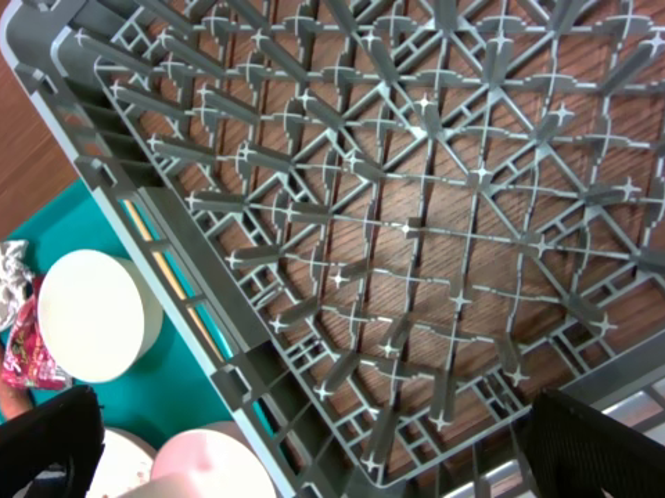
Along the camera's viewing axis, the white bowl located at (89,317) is 39 centimeters out.
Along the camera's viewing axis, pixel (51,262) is 46 centimeters out.
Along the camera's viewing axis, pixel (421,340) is 36 centimeters out.
